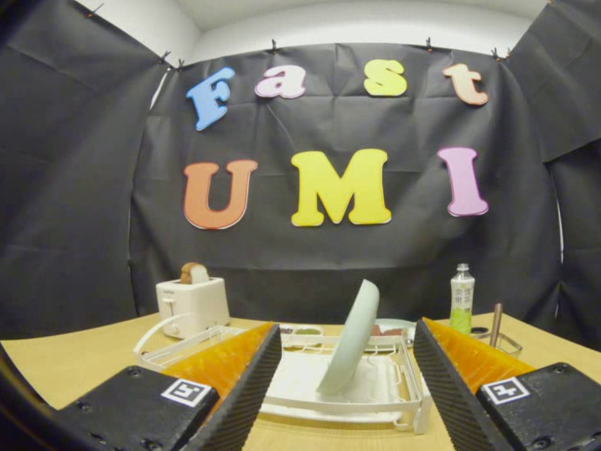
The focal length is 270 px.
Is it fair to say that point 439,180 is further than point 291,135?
No

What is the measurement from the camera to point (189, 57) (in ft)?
4.525

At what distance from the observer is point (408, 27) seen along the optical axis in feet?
3.422

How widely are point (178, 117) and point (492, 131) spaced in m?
1.367

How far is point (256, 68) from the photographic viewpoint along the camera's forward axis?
104.1 cm

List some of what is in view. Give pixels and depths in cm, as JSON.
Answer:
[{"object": "white dish rack", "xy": [383, 400], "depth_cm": 28.8}, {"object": "small square white tag", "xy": [186, 391], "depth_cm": 6.6}]

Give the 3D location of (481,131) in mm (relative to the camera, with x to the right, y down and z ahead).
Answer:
(699, -434, 829)

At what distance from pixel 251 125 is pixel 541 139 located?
1241 mm

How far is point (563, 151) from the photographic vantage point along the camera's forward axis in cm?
61.8

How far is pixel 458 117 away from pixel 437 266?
68.5 cm

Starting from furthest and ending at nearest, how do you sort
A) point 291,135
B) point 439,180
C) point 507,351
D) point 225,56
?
1. point 225,56
2. point 291,135
3. point 439,180
4. point 507,351

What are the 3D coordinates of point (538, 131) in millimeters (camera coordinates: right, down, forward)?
(1010, -478, 755)

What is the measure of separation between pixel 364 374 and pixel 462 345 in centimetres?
36.2

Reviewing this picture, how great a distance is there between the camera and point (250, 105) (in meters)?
1.012

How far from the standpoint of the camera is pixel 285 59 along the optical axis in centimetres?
102.4

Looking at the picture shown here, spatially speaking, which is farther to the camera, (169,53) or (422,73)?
(169,53)

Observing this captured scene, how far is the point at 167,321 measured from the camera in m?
0.547

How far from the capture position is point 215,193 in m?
0.987
